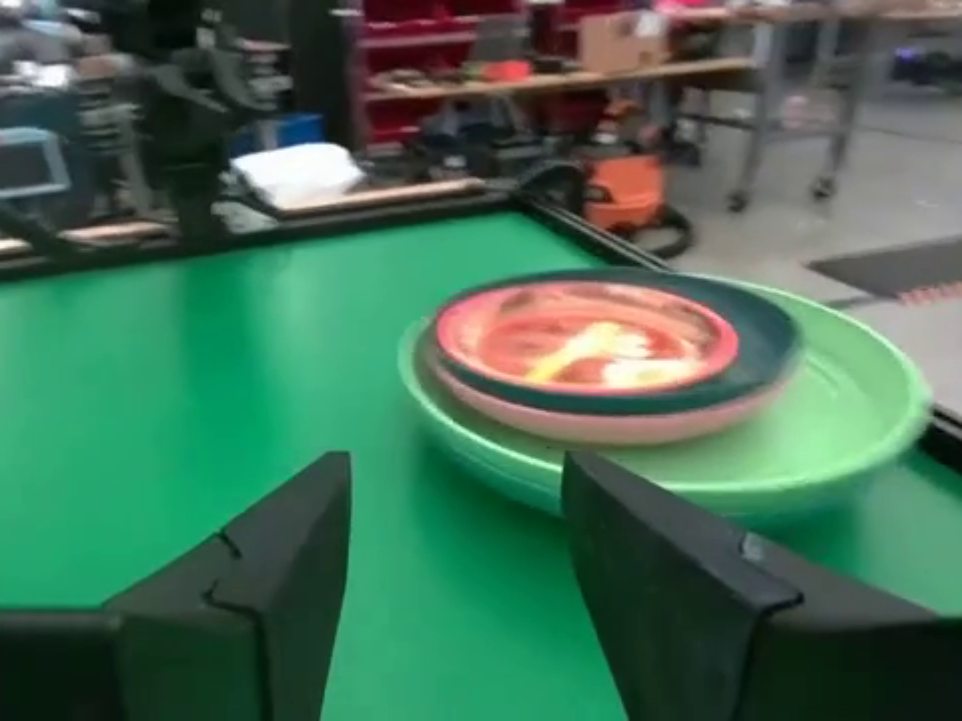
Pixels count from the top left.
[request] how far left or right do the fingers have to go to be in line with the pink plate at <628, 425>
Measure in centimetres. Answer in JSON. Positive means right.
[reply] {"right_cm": 9.2}
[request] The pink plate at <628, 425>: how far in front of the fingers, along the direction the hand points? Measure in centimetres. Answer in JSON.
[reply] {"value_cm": 16.2}
